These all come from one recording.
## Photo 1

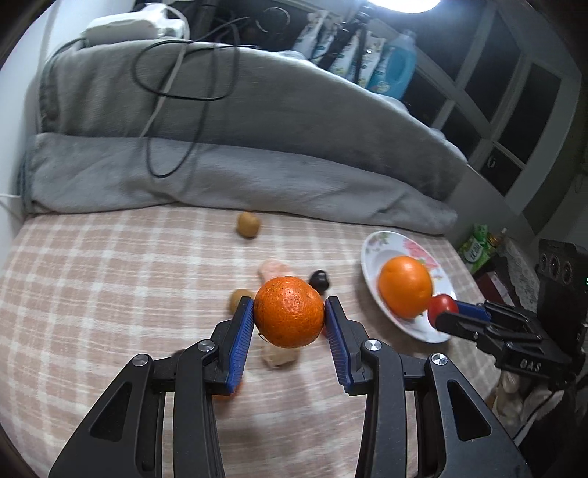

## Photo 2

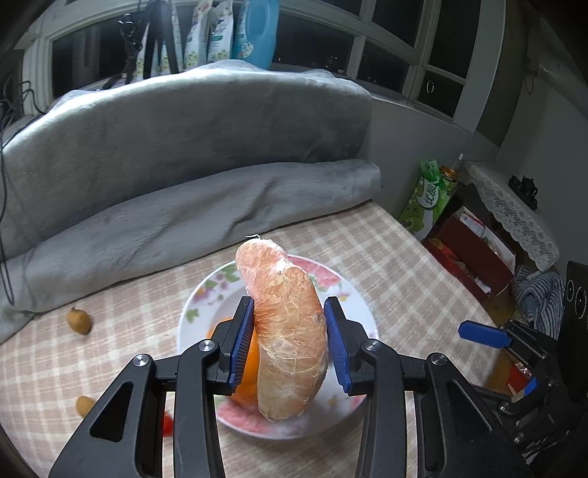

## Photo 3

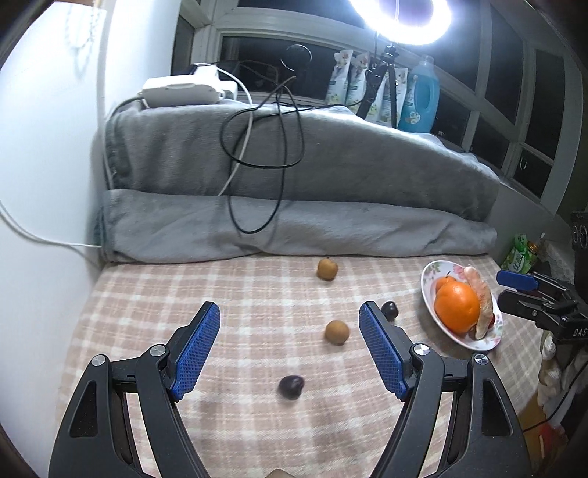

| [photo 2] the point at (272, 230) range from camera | 311 millimeters |
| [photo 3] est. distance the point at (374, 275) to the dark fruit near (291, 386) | 214 millimeters |
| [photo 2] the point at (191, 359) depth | 69 millimeters |
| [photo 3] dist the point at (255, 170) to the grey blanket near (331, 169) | 110 millimeters |
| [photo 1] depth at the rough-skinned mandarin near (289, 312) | 109 millimeters |
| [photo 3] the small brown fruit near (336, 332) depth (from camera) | 223 millimeters |
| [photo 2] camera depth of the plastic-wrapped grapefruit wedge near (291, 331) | 104 millimeters |
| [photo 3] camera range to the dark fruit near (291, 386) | 176 millimeters |
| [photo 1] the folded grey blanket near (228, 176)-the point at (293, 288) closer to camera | The point at (293, 288) |
